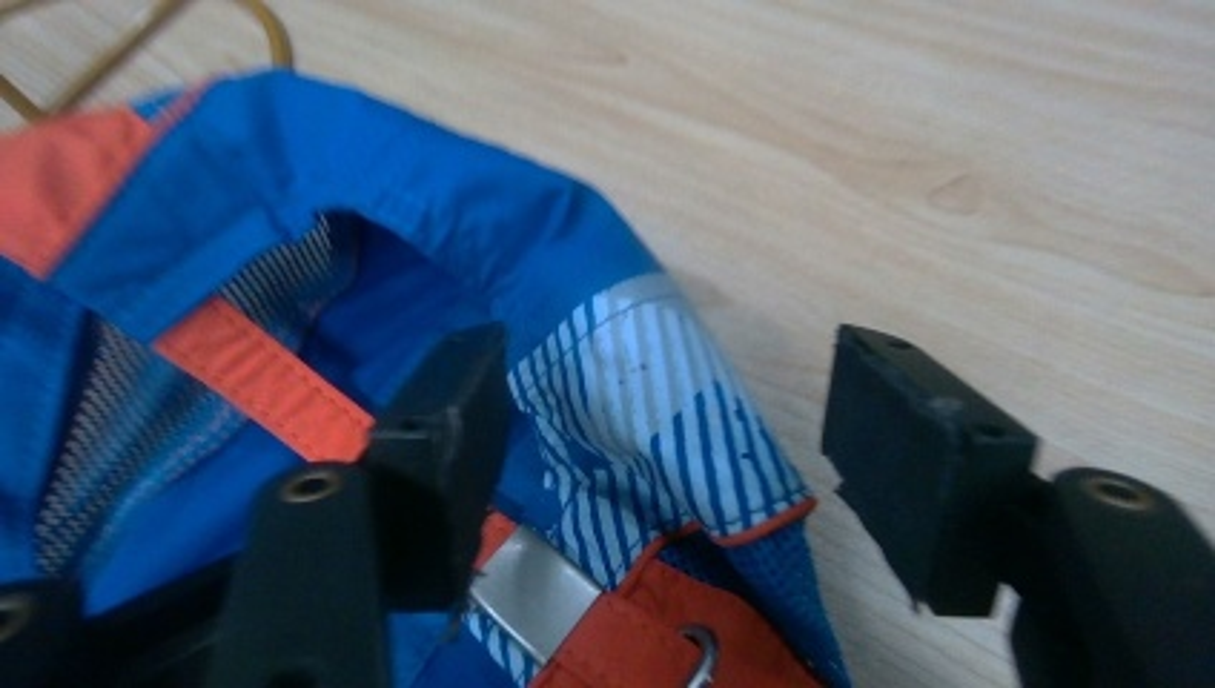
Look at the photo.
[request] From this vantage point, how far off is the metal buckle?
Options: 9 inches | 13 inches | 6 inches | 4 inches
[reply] 4 inches
